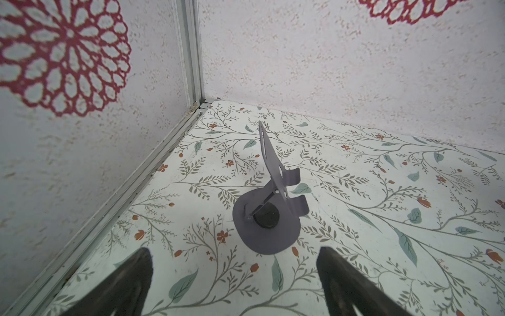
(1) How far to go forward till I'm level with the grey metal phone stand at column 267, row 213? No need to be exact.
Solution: around 4 in
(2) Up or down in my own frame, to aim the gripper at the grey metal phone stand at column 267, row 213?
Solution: down
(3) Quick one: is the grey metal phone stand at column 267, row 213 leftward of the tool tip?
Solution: no
